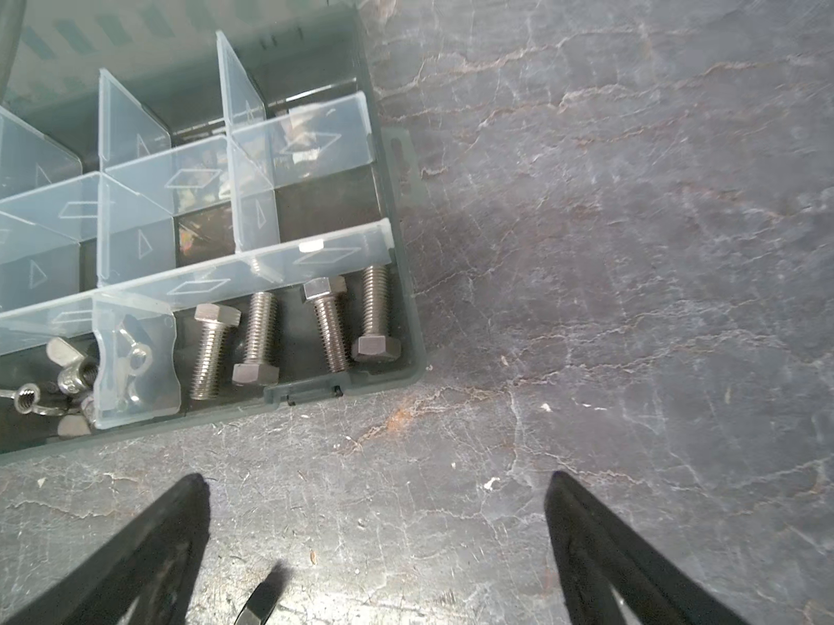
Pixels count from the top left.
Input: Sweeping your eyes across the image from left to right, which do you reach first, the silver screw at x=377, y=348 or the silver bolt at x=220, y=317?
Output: the silver bolt
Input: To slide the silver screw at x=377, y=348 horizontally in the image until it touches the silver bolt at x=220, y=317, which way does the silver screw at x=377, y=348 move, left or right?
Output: left
